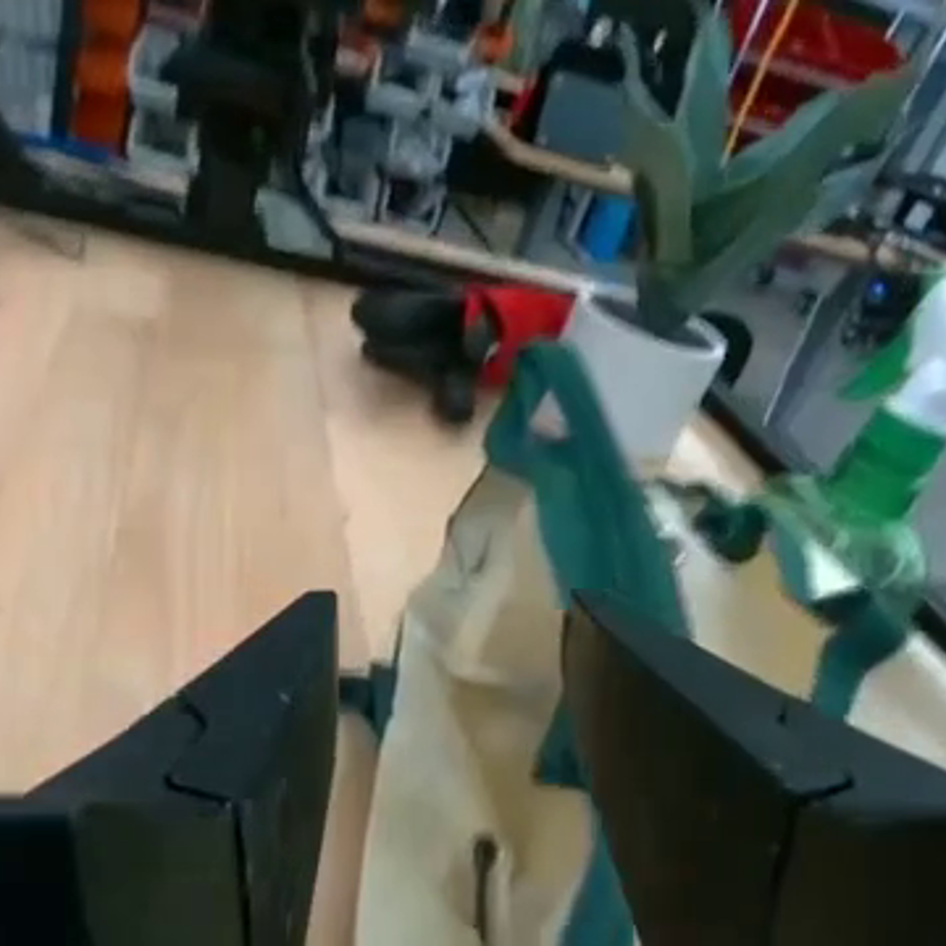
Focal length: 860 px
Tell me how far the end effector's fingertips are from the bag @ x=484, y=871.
It's 139 mm.
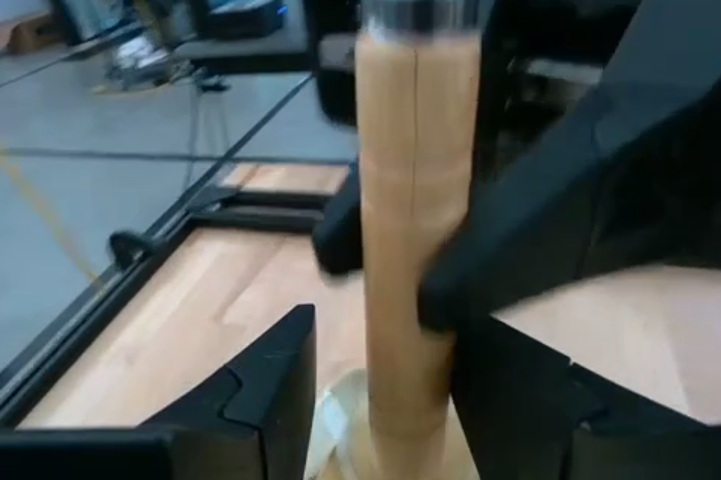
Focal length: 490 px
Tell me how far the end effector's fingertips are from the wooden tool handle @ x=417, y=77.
It's 61 mm.
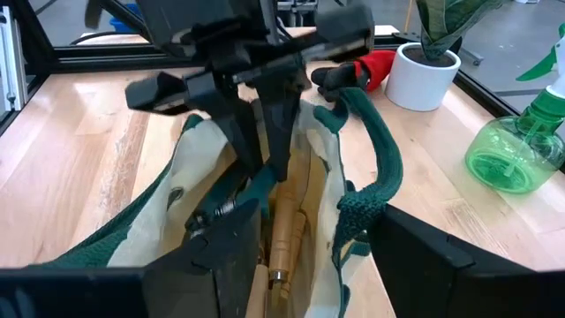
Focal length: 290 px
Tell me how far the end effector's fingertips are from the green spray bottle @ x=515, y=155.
It's 330 mm.
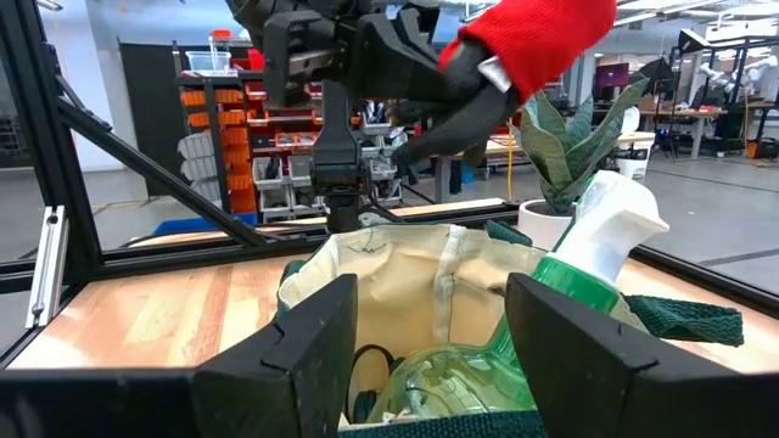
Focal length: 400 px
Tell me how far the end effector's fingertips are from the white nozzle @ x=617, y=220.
It's 105 mm.
